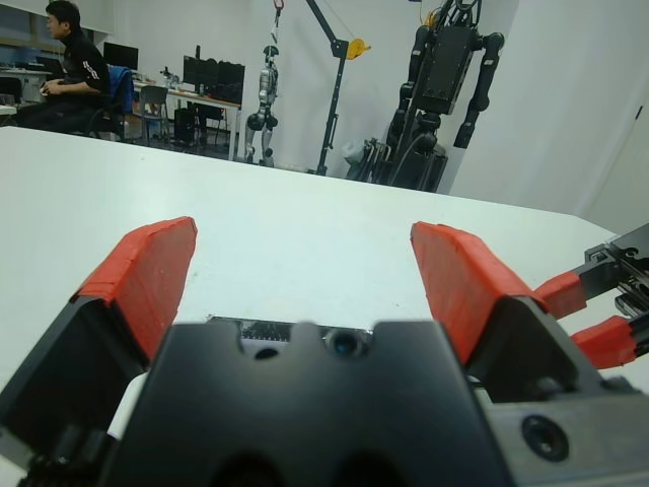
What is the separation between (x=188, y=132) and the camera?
3186mm

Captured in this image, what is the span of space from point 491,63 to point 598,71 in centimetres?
156.2

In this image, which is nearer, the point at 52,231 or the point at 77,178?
the point at 52,231

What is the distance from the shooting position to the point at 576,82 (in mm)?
2426

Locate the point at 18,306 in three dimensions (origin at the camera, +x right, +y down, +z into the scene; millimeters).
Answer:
(-180, 32, 187)

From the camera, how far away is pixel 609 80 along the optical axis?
2396 mm

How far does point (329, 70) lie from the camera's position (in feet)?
9.681

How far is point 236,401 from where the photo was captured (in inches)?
1.84

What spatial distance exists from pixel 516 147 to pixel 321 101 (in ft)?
6.040

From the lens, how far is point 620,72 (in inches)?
93.07

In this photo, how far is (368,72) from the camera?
294.9cm

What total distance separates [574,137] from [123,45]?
4361mm

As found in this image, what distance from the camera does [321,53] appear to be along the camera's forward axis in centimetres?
288.4

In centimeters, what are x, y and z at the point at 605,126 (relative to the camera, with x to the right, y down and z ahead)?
(257.9, -111.9, 254.3)

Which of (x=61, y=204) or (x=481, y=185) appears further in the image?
(x=481, y=185)

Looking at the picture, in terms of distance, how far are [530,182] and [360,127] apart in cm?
167.6

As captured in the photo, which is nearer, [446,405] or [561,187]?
[446,405]

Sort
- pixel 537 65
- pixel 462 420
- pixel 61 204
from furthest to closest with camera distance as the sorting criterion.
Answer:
pixel 537 65
pixel 61 204
pixel 462 420

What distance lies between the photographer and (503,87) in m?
2.486

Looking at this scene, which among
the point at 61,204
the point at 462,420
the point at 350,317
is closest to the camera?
the point at 462,420

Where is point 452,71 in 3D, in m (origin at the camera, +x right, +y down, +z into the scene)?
(0.842, -1.062, 1.746)

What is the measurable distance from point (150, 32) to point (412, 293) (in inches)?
153.51

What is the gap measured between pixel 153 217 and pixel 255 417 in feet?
1.153
